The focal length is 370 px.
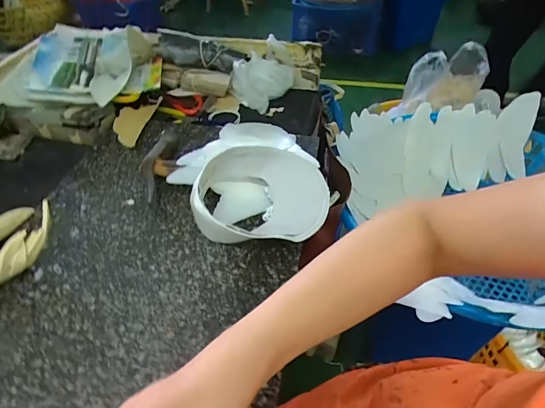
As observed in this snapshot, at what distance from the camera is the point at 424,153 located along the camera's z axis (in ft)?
2.778

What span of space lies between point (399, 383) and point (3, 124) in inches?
28.11

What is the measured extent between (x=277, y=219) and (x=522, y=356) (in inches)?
35.14

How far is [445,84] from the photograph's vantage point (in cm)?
109.7

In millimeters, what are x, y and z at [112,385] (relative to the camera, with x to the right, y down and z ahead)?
(-141, 159, 323)

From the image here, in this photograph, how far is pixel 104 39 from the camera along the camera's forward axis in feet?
2.172

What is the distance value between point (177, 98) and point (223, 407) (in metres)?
0.574

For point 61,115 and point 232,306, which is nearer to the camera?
point 232,306

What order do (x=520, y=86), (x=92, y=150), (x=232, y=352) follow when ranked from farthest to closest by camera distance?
(x=520, y=86), (x=92, y=150), (x=232, y=352)

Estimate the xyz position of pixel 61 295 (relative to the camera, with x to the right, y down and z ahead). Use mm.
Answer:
(-221, 96, 385)

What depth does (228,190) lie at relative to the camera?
0.467 m

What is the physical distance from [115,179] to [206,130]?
16.4 cm

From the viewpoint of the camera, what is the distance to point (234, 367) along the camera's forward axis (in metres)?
0.219

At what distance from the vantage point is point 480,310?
520 mm

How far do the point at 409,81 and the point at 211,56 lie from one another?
75.8 cm

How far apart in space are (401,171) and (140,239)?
24.82 inches

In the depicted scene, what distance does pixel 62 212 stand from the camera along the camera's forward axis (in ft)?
1.531

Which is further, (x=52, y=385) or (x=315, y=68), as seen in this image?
(x=315, y=68)

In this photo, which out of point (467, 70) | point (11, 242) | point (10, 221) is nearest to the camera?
point (11, 242)

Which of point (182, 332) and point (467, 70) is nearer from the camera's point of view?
point (182, 332)

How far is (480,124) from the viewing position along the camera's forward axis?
806mm

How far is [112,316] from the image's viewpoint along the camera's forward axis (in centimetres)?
36.9

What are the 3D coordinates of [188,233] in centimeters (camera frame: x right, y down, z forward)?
(-10.0, 3.5, 44.1)
